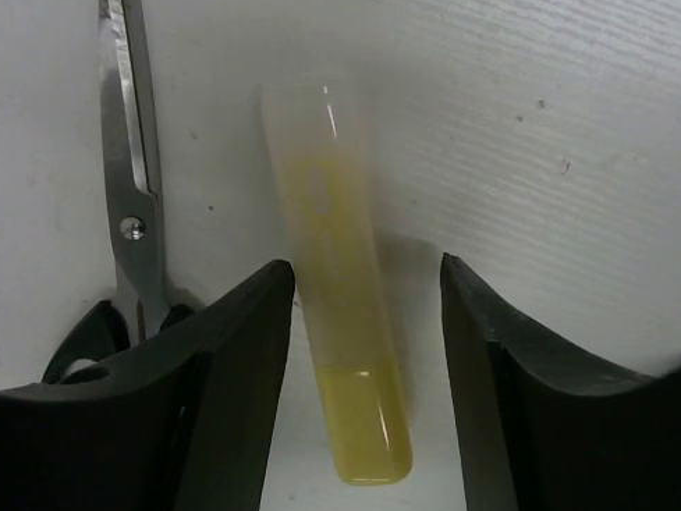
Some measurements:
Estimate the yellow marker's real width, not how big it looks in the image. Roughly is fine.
1 in
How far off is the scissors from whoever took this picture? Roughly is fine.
6 in
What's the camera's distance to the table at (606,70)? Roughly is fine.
6 in
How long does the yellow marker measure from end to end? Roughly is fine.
5 in
